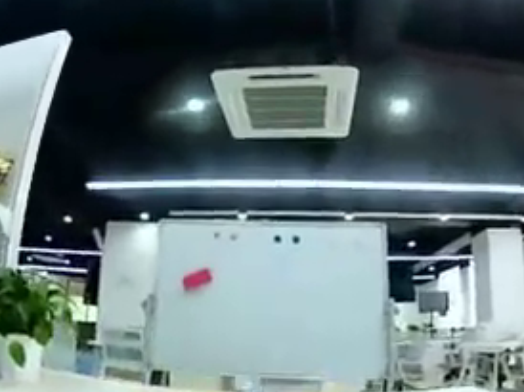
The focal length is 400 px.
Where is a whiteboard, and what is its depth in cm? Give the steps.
Pixel: (293, 303)
Edge pixels: (155, 293), (386, 306)
Size in the image = √((386 - 155)² + (306 - 293)²) = 231 px
Real size ≈ 87.6 cm
Depth = focal length · real size / size in the image = 400 · 87.6 / 231 = 151.7 cm
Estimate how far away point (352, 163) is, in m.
4.321
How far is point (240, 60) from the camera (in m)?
2.947
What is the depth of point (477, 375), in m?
3.937
